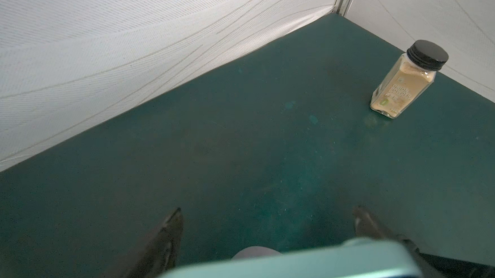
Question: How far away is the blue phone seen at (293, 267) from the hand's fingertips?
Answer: roughly 53 millimeters

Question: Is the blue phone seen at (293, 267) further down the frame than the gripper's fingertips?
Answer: yes

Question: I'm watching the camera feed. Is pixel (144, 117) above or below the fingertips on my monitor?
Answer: above

